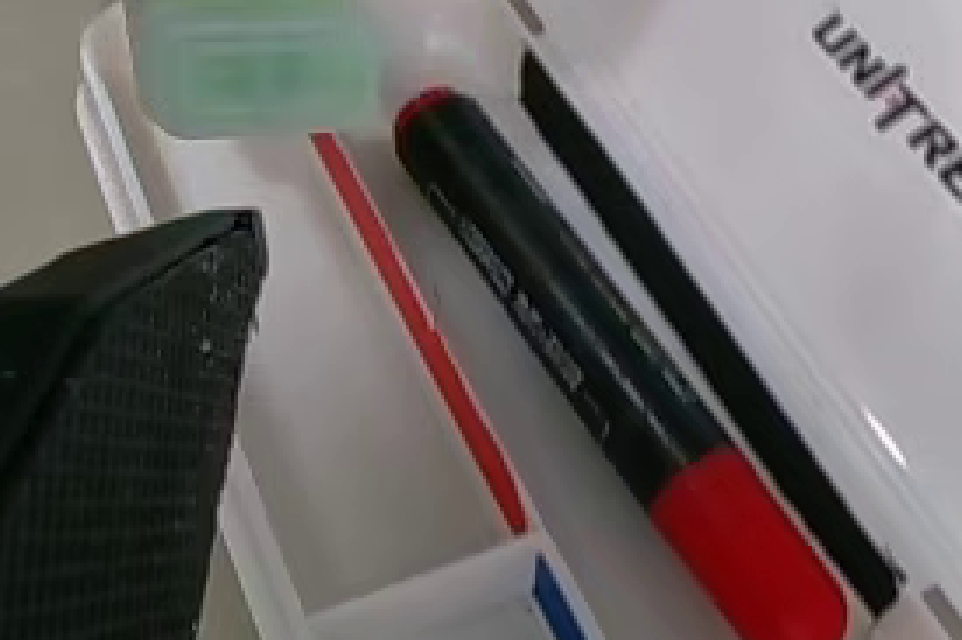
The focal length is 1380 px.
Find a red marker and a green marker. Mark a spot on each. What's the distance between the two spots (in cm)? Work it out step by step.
Red marker: pixel (648, 417), depth ≈ 22.6 cm
Green marker: pixel (250, 40), depth ≈ 19.5 cm
Gap in the image plane ≈ 8.3 cm
Depth gap = 22.6 − 19.5 = 3.1 cm
Straight-line distance = √(gap in the image plane² + depth gap²) = √(8.3² + 3.1²) = 8.9 cm
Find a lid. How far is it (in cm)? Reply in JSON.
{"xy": [918, 110], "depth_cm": 23.3}
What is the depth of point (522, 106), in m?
0.286
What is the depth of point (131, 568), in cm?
7.5
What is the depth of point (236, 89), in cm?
19.6
